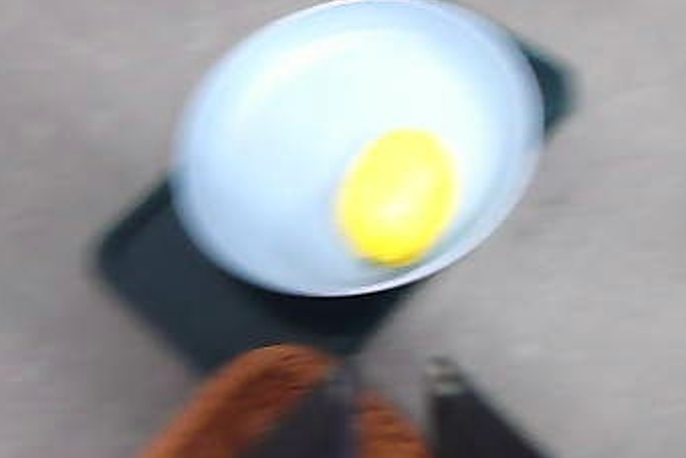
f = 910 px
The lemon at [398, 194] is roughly 5.7 centimetres across.
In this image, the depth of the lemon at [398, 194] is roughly 45.6 centimetres.
